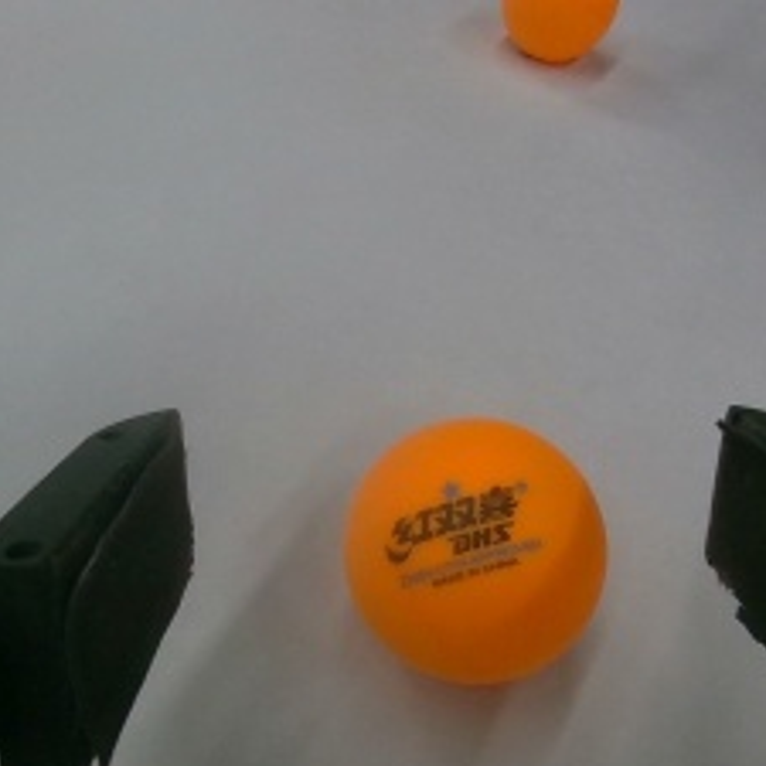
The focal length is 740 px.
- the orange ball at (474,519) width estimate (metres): 0.036
